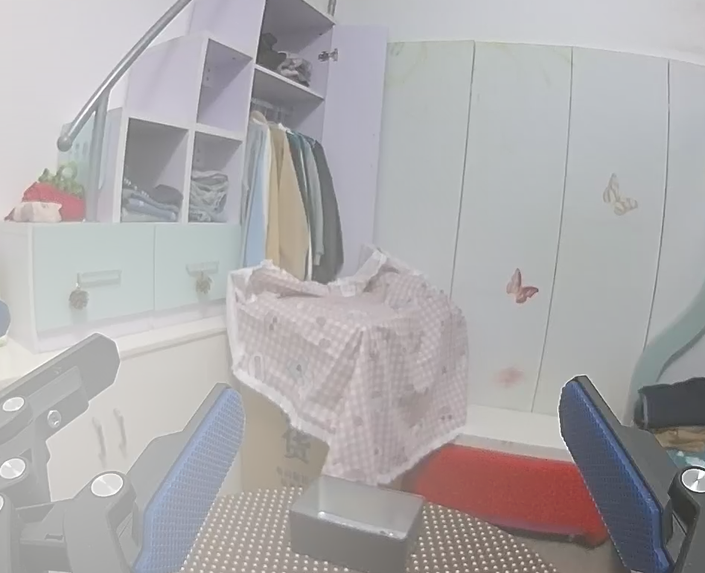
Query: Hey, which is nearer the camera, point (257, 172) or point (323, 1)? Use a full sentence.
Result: Of point (257, 172) and point (323, 1), the shallower in depth is point (257, 172).
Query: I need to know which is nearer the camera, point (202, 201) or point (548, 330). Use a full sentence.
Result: In the depth comparison of point (202, 201) and point (548, 330), the closer one is point (202, 201).
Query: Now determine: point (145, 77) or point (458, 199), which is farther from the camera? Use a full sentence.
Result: Of point (145, 77) and point (458, 199), the more distant from the viewpoint is point (458, 199).
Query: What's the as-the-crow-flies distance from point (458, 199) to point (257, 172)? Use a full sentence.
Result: In the real scene, point (458, 199) and point (257, 172) are separated by 0.79 m, point to point.
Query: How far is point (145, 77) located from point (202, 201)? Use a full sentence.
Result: Point (202, 201) lies at a distance from point (145, 77) of about 0.49 m.
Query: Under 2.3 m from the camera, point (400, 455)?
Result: yes
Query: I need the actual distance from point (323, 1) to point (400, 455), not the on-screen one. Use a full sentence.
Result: Point (323, 1) and point (400, 455) are 2.00 m apart.
